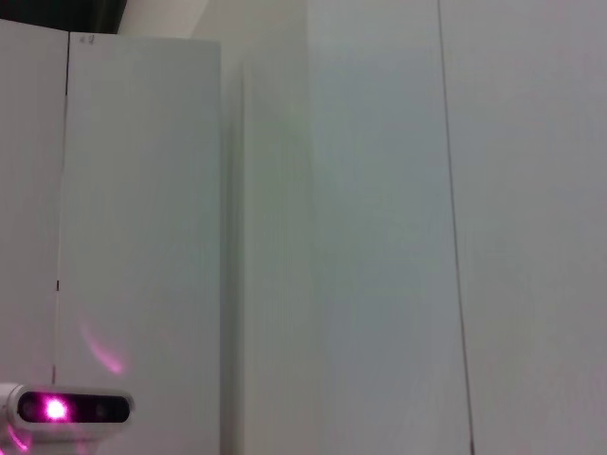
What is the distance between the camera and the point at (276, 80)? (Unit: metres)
Approx. 1.13 metres.

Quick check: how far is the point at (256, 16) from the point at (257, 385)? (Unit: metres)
Approx. 0.77 metres.

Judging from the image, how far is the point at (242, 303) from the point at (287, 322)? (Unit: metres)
Approx. 0.24 metres.

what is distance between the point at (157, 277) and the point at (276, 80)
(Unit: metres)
Approx. 0.51 metres.

